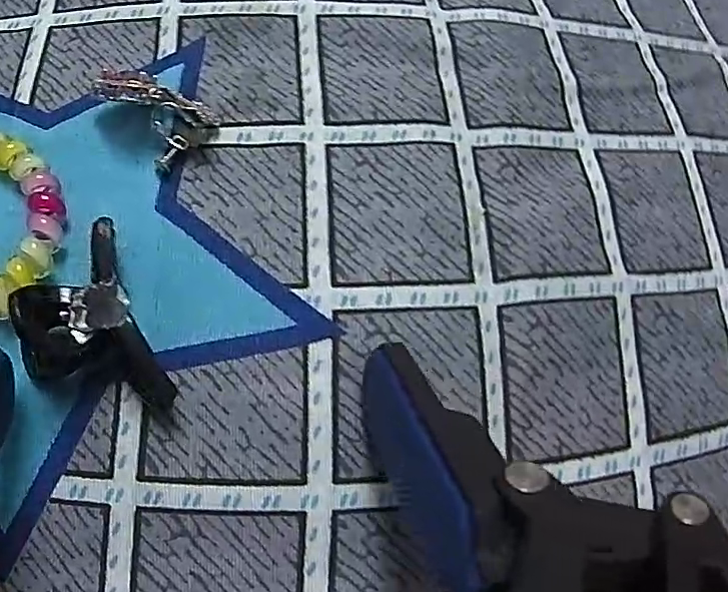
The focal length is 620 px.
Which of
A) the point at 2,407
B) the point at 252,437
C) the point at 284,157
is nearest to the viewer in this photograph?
the point at 2,407

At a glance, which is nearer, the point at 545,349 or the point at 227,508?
the point at 227,508

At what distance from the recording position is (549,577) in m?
0.071

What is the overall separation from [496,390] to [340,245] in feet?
0.162

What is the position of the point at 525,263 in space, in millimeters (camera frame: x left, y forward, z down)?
(-40, 150, -7)

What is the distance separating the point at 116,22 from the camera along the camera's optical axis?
0.155 meters

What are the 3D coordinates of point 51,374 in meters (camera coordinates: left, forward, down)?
(0.063, 0.114, 0.018)

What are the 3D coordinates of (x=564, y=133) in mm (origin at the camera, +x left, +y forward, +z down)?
(-59, 167, -43)

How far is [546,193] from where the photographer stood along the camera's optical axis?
158 mm

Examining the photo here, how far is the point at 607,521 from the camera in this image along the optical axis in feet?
0.279

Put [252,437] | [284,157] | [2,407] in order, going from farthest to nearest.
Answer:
[284,157] > [252,437] > [2,407]

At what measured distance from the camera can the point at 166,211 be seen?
0.454 ft

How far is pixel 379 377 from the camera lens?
12.0 cm

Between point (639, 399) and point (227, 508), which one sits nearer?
point (227, 508)

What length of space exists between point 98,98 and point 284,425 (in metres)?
0.097

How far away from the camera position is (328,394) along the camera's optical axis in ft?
0.431

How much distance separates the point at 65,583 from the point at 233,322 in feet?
0.223

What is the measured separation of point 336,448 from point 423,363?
0.026 metres

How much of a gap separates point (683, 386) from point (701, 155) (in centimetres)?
7.5

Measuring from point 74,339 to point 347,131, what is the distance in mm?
85

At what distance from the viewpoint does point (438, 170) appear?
0.504ft

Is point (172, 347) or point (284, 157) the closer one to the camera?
point (172, 347)

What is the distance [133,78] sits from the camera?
0.447ft
